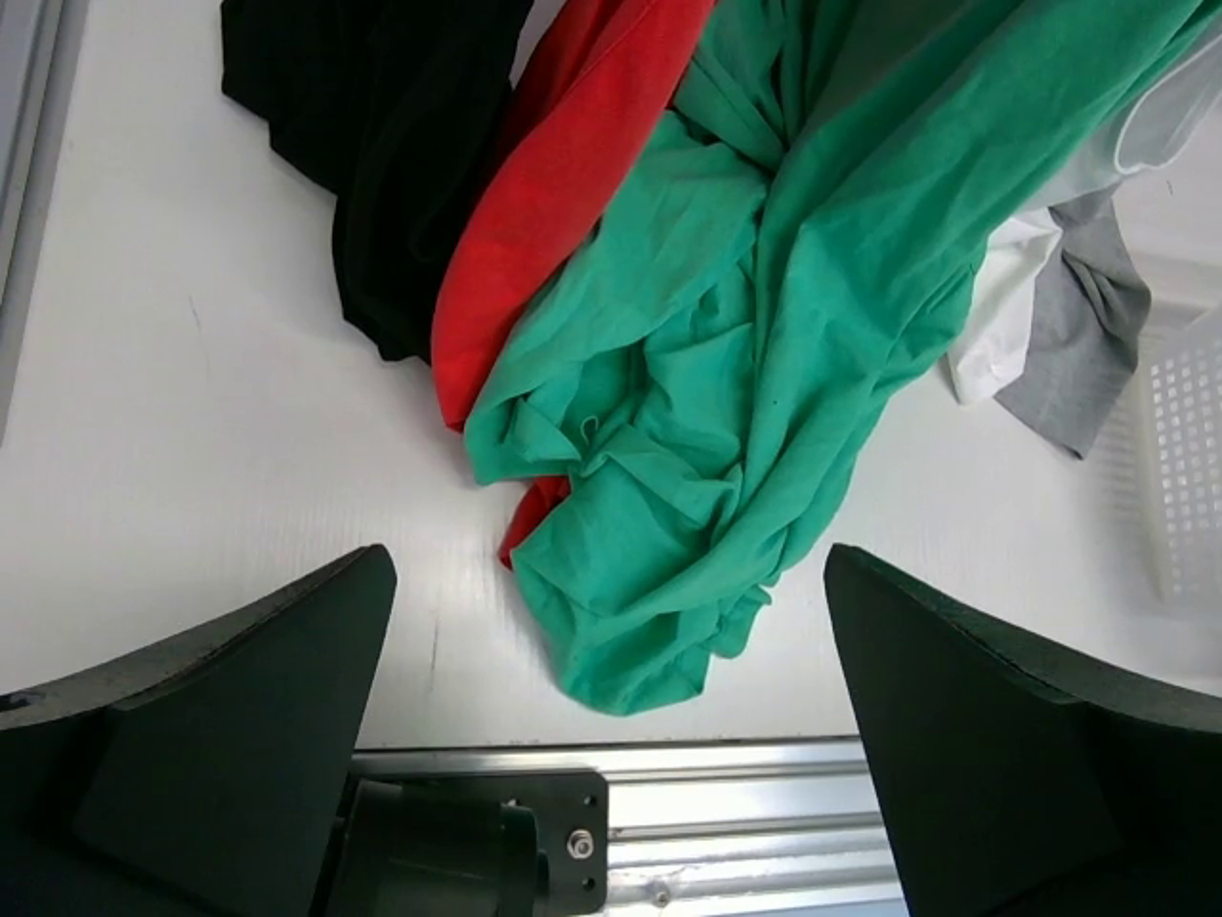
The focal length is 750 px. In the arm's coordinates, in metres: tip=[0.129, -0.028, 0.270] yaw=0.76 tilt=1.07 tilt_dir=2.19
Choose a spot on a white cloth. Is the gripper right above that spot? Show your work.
White cloth: at (986, 358)
Where the gripper would land: (492, 583)
Offset right in the image ≈ 0.327 m
Offset up in the image ≈ 0.150 m
Image right, in the arm's axes = (cos(yaw), sin(yaw)) = (cos(0.76), sin(0.76)) = (0.725, 0.689)
Image up, in the arm's axes = (-sin(yaw), cos(yaw)) = (-0.689, 0.725)
Move = offset right × image right + offset up × image up = 0.327 × (0.725, 0.689) + 0.150 × (-0.689, 0.725) = (0.134, 0.334) m
Goal = tip + move = (0.129, -0.028) + (0.134, 0.334) = (0.263, 0.306) m
Length of the move = √(0.134² + 0.334²) = 0.360 m
Lined up (within 0.02 m)? 0.360 ≥ 0.02, so no
